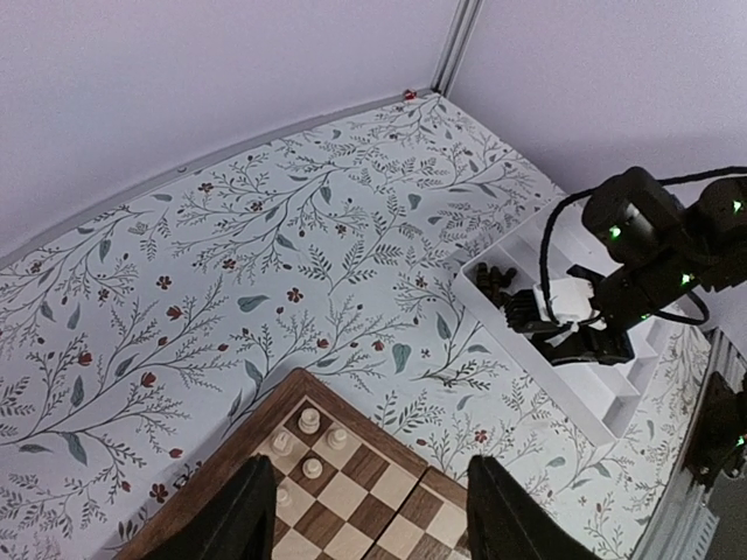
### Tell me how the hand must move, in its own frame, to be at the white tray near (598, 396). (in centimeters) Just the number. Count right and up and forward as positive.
[+27.0, -21.8, +24.3]

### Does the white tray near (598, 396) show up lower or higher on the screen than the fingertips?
Higher.

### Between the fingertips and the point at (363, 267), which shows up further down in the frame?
The fingertips.

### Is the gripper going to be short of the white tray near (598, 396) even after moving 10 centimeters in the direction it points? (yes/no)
Yes.

